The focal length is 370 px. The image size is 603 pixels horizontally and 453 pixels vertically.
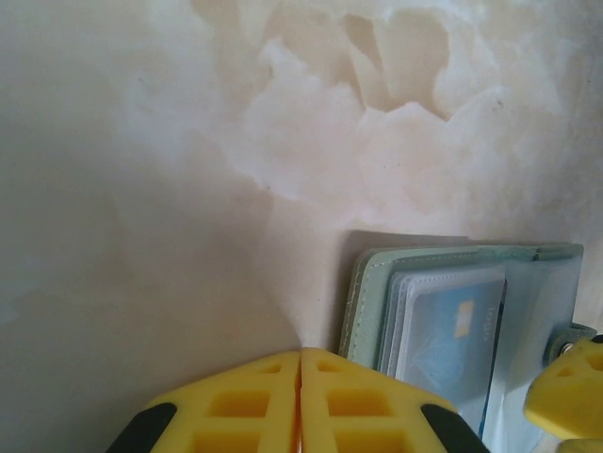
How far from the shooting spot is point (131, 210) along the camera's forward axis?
0.065 meters

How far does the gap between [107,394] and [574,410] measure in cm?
14.9

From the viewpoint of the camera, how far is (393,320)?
0.319ft

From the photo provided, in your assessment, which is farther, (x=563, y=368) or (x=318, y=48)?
(x=563, y=368)

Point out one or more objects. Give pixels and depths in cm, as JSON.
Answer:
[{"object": "table", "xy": [188, 142], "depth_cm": 6.9}]

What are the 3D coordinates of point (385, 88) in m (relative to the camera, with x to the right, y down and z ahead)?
(0.023, -0.036, 0.094)

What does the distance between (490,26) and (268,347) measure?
117 mm

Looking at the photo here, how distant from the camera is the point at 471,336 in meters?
0.121

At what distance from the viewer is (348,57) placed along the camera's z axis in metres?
0.086

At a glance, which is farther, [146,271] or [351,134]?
[351,134]

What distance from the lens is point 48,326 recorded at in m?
0.061

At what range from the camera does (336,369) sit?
0.078 meters

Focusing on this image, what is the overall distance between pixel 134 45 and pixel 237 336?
0.060 meters

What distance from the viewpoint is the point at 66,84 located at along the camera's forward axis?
56 mm

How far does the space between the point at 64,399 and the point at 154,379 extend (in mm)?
15

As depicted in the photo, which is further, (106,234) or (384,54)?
(384,54)

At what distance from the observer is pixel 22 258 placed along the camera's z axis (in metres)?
0.057

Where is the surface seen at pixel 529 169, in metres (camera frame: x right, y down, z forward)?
(0.093, -0.024, 0.146)
